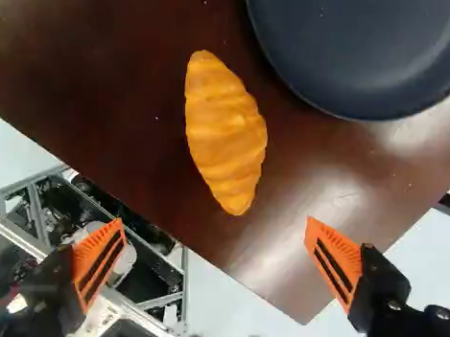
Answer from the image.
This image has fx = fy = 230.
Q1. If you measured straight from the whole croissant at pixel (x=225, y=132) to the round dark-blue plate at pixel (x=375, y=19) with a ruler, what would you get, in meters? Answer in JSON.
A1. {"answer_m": 0.181}

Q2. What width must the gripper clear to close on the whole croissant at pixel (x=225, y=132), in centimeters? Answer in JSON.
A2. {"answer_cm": 6.8}

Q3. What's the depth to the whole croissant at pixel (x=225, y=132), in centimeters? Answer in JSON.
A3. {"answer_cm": 17.9}

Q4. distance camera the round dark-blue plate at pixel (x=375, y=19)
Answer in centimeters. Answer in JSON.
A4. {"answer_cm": 20.7}

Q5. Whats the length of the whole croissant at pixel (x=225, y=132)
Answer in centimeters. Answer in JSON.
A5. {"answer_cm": 13.2}

